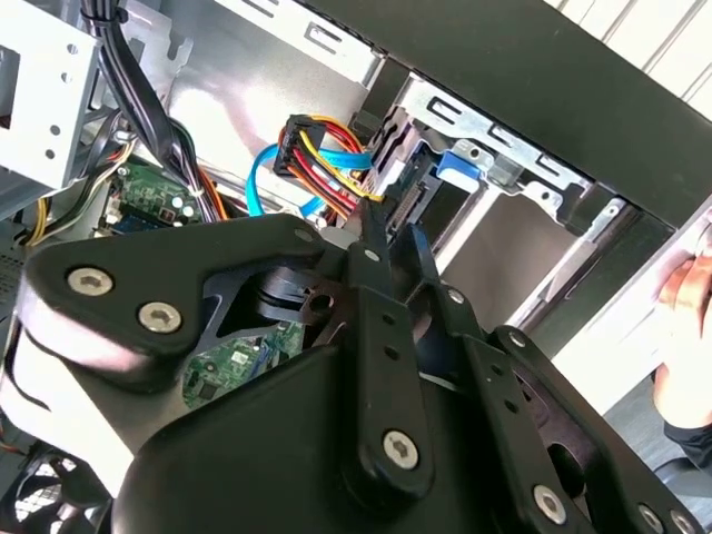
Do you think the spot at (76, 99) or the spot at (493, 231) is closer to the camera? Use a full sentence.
Of the spot at (76, 99) and the spot at (493, 231), the lower depth value goes to the spot at (76, 99).
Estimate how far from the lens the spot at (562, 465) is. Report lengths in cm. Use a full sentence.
The depth of the spot at (562, 465) is 9.6 cm.
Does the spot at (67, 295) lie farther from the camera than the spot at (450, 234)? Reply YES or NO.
NO
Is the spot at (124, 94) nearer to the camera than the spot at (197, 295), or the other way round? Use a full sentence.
Of the spot at (197, 295) and the spot at (124, 94), the camera is closer to the spot at (197, 295).
